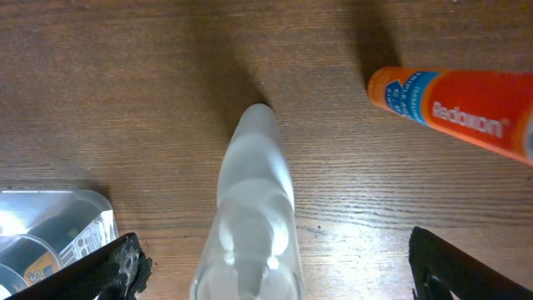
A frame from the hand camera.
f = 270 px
- hand move to the orange tube (cm; positive means right and up and forward): [7, 5, 2]
